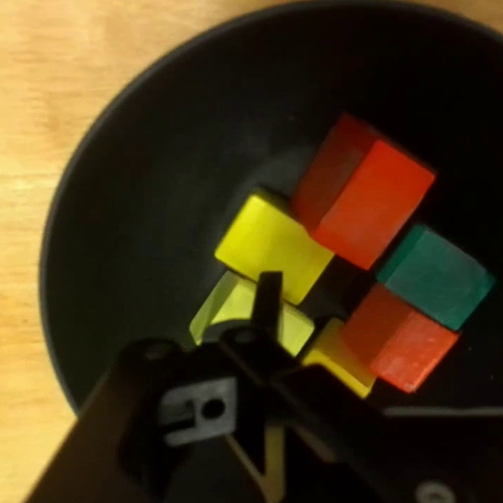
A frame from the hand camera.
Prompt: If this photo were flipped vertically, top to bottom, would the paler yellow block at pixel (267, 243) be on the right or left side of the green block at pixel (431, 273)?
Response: left

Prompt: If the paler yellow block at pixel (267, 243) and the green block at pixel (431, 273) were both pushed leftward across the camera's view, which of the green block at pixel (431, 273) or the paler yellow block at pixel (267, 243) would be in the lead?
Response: the paler yellow block

